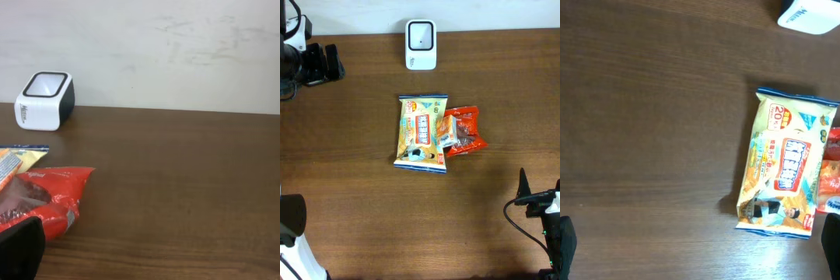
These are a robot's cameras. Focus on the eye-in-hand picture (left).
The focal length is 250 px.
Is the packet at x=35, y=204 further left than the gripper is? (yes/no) Yes.
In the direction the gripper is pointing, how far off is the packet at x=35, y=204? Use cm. Approximately 14.7 cm.
